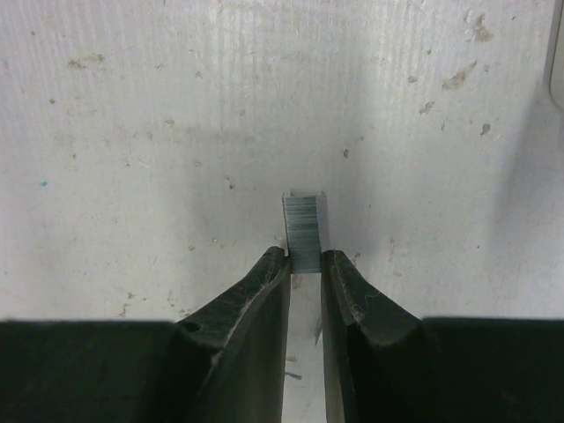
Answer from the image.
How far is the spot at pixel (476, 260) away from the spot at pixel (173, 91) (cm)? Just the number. 13.3
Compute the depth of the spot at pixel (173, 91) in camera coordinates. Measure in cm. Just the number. 14.3
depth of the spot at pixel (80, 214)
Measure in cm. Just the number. 16.6
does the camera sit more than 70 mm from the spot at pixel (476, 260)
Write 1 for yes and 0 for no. 1
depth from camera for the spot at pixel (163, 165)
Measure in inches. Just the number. 6.0
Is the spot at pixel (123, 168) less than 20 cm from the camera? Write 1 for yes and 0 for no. 1
